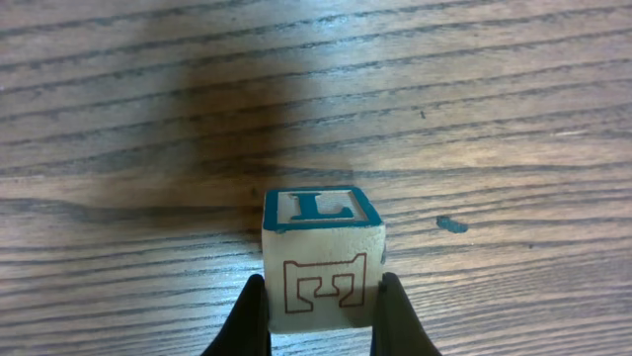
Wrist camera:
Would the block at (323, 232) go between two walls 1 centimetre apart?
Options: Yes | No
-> No
